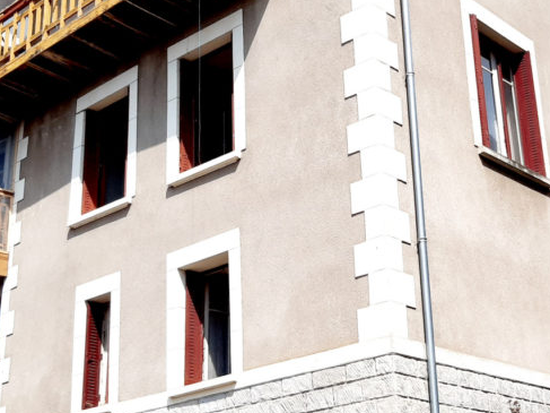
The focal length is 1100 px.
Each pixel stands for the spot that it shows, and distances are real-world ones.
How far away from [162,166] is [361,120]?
3343 millimetres

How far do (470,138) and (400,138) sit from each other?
138cm

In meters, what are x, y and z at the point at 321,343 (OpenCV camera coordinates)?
(0.47, 1.38, 11.08)

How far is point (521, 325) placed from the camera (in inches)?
480

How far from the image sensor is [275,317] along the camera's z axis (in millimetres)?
11630

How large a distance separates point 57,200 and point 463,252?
251 inches

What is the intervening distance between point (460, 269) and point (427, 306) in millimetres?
942

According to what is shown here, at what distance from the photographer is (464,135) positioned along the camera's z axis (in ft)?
40.5

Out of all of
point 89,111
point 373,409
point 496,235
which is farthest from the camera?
point 89,111

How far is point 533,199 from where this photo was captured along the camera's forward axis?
13096mm

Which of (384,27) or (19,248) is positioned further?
(19,248)

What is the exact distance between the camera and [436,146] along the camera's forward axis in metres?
11.9

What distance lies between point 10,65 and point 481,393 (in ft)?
27.8

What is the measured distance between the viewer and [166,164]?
13.6 meters

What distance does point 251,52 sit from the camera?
1295 centimetres

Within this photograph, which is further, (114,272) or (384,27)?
(114,272)

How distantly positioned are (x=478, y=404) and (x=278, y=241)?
2703mm

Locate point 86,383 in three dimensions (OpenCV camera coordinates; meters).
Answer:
(-2.38, 2.22, 14.02)

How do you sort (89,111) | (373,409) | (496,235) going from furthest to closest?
(89,111) → (496,235) → (373,409)

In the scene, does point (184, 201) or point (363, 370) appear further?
point (184, 201)

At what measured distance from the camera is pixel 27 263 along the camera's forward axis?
15.6 meters

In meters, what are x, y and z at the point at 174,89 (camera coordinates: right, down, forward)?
(-1.27, -1.47, 13.89)

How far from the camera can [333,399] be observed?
1075cm
